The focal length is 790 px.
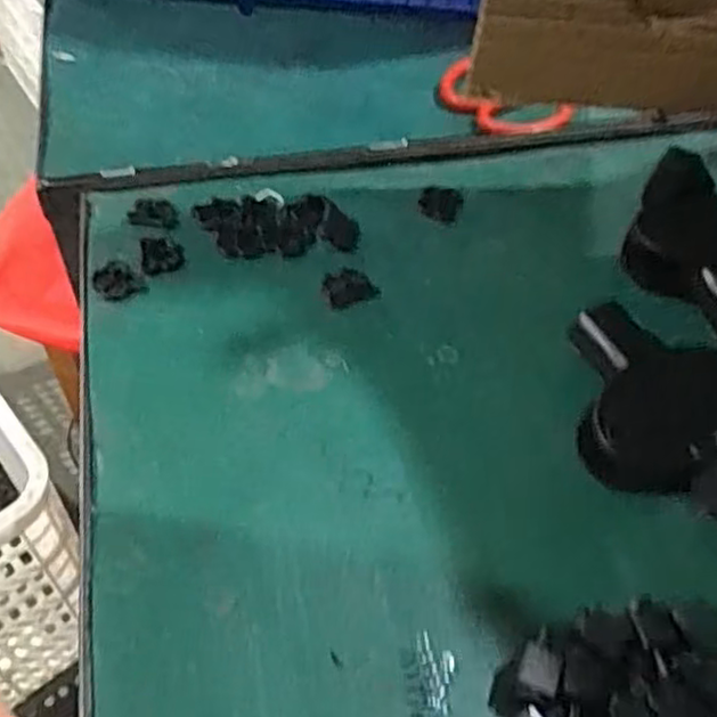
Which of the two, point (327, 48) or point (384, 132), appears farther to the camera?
point (327, 48)

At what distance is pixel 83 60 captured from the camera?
64.9cm

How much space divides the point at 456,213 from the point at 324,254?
0.322 feet

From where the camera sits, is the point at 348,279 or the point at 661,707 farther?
the point at 348,279

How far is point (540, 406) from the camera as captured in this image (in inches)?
17.56

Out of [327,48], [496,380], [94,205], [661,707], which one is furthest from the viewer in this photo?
[327,48]

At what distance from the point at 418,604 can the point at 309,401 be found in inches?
5.32

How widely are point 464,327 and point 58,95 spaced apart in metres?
0.383

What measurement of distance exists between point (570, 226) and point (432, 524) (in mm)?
231

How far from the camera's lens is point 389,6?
0.670 meters

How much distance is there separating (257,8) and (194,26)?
0.058m

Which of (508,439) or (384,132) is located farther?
(384,132)

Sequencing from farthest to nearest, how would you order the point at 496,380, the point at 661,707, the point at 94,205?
the point at 94,205, the point at 496,380, the point at 661,707

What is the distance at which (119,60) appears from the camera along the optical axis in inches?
25.74

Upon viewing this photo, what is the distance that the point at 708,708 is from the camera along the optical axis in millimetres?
347

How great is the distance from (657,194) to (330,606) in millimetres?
331

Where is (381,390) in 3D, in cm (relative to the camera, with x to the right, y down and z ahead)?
(1.3, 1.9, 46.2)

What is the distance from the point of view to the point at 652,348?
0.441 meters

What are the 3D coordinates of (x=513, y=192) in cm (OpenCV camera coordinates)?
(10.6, -11.4, 55.7)

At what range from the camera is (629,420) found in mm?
413

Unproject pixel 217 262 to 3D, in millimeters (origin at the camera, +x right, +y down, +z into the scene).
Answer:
(-92, -62, 515)

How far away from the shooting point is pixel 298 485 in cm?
42.4

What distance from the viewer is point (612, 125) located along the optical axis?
574 mm
